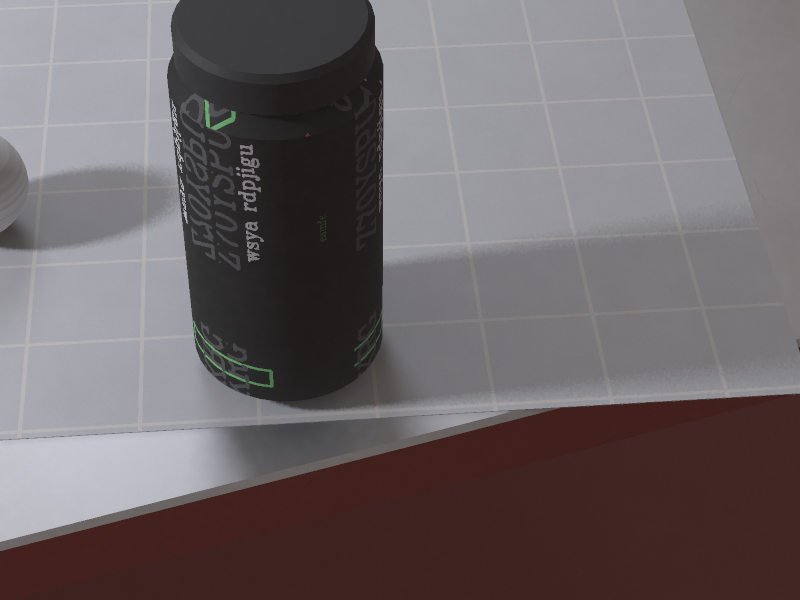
Depth estimate for the jar near <280, 189>, please.
521 mm

Please tell me the depth of the surface at <233, 342> as seen from the camera.
573 mm

So is the surface at <428, 111> further from the camera than 390 mm, would you say? Return a boolean.
True

how far is it the surface at <394, 87> to the jar near <280, 189>
202 mm

checking depth order, the surface at <297, 425> or the surface at <394, 87> nearer the camera?
The surface at <297, 425>

As seen in the photo, which lies farther from the camera: the surface at <579, 557> or the surface at <190, 256>?
The surface at <579, 557>

